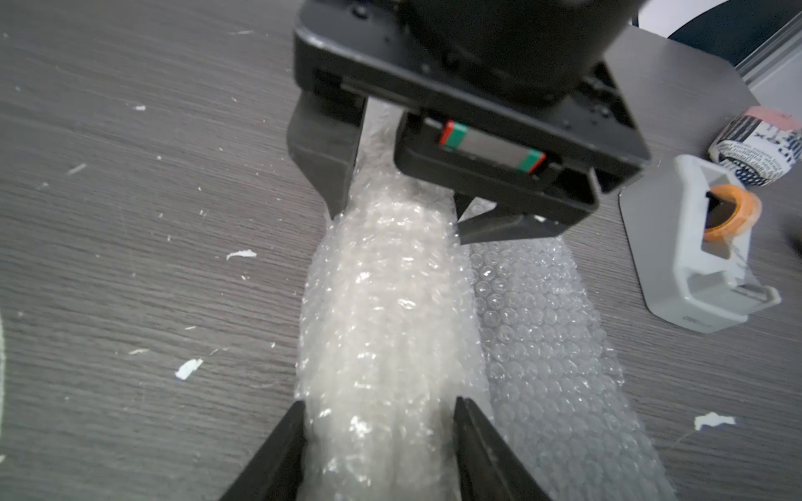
For the jaws to reach the bubble wrap near (391, 359), they need to travel 0.000 m right, 0.017 m up and 0.005 m forward.
